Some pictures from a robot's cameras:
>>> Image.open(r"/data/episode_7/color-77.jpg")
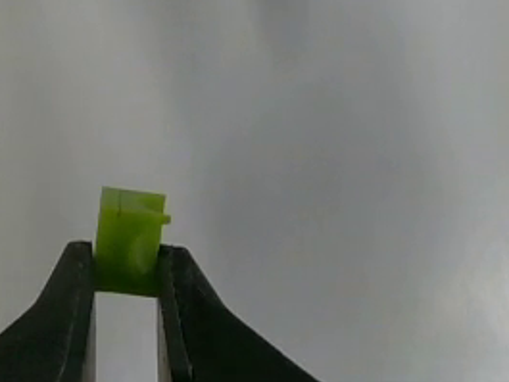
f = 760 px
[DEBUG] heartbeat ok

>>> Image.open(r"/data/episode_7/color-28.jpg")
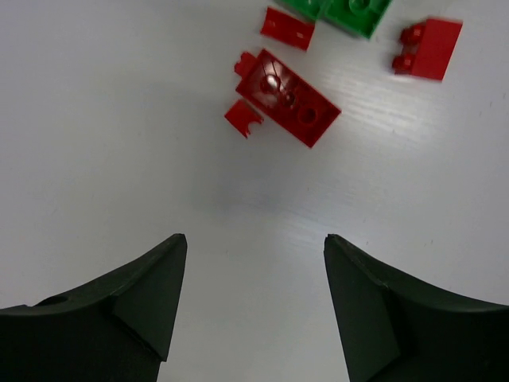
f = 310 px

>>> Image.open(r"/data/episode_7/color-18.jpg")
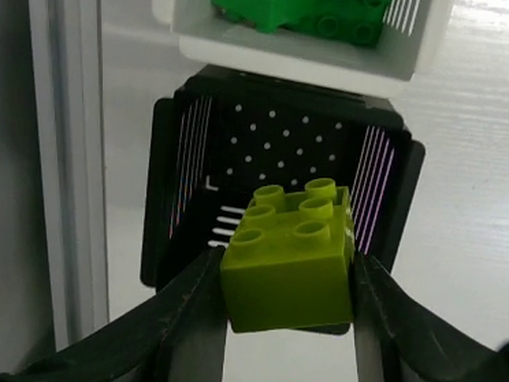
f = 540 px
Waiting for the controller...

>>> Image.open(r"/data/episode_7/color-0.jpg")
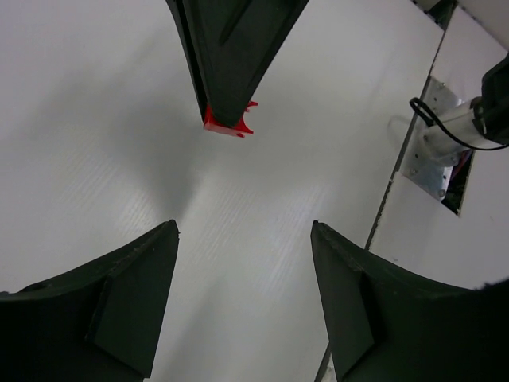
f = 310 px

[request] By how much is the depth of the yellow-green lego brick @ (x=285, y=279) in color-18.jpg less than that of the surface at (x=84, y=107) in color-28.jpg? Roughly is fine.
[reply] 107 mm
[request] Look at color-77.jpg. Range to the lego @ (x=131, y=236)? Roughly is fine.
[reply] 137 mm
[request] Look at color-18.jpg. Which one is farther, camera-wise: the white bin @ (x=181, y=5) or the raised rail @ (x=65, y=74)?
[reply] the raised rail
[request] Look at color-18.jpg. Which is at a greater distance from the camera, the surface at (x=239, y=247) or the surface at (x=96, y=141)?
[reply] the surface at (x=96, y=141)
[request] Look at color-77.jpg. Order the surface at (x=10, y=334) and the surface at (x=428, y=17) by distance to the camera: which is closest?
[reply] the surface at (x=10, y=334)
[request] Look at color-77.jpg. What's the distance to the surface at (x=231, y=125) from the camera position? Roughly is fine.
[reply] 365 mm
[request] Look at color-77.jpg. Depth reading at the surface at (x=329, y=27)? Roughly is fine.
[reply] 359 mm
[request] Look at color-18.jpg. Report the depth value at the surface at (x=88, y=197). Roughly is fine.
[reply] 336 mm
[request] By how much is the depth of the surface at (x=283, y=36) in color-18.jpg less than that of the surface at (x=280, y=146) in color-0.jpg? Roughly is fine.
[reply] 187 mm
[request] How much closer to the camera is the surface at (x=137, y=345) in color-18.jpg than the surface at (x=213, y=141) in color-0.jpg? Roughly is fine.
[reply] 281 mm
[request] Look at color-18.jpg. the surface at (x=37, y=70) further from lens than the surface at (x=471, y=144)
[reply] yes
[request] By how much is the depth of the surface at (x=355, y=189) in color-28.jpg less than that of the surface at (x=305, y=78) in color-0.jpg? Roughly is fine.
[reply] 197 mm
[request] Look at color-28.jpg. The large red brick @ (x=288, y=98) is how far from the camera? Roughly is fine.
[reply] 203 mm
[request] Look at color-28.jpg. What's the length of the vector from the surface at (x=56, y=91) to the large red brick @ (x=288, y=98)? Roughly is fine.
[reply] 179 mm
